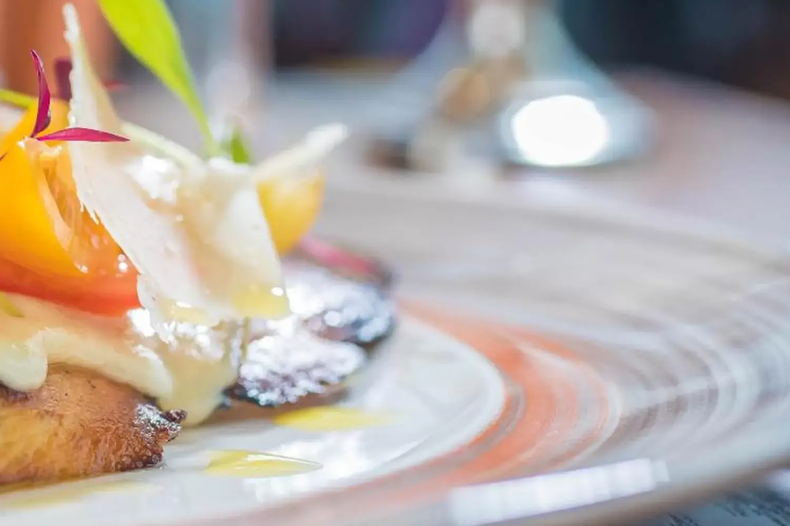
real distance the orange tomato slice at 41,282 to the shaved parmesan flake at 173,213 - 2.3 cm
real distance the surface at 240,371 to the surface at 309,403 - 1.1 cm
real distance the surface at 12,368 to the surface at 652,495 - 8.5 cm
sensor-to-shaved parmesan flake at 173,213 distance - 31.3 cm
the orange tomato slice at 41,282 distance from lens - 30.3 cm
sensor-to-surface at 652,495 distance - 23.9 cm
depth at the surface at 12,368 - 28.6 cm
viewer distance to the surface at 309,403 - 32.0 cm
